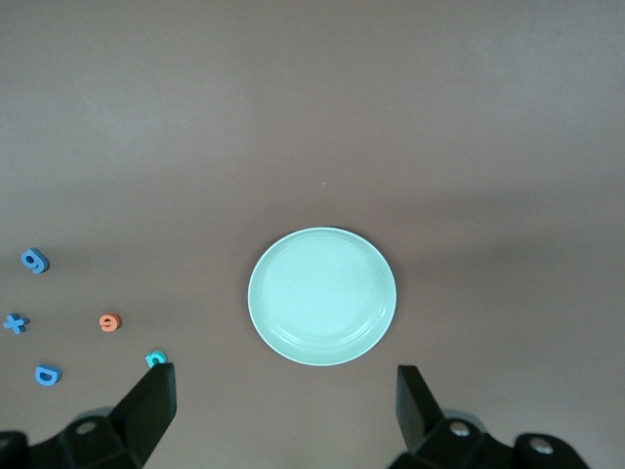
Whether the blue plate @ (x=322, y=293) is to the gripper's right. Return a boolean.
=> True
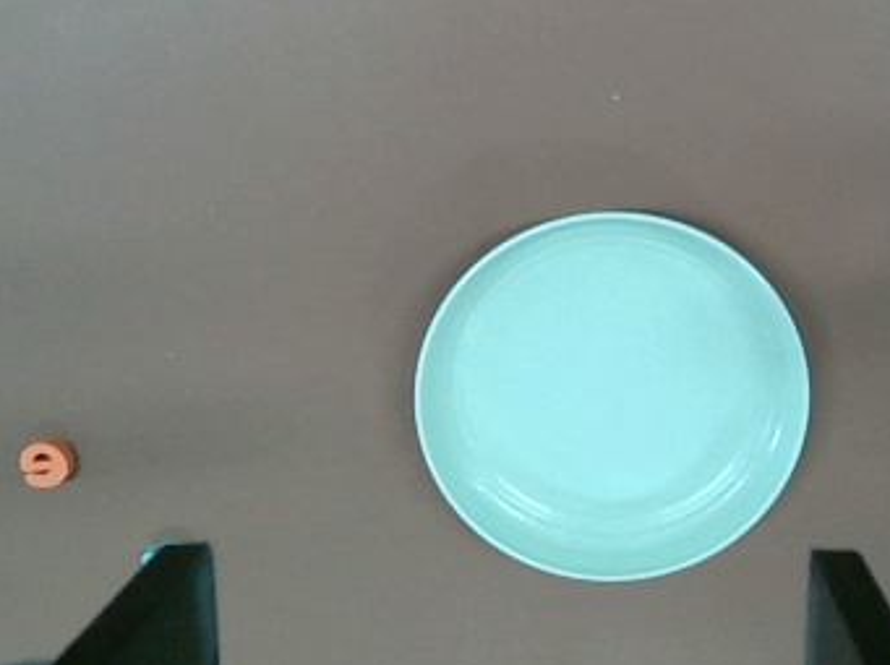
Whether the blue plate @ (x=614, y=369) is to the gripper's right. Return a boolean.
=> True
